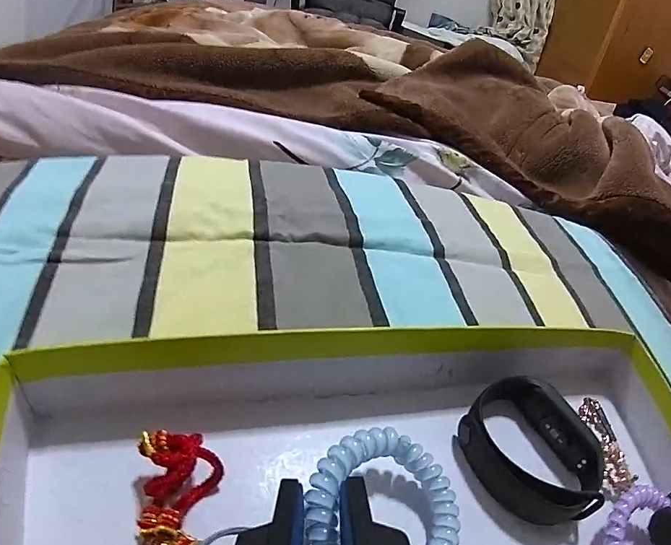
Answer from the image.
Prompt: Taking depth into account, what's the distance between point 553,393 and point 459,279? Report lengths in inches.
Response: 3.6 inches

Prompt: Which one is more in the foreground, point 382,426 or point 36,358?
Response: point 36,358

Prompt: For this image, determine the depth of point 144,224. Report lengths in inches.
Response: 8.3 inches

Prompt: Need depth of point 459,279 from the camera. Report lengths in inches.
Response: 9.5 inches

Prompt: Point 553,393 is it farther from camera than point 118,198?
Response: nope

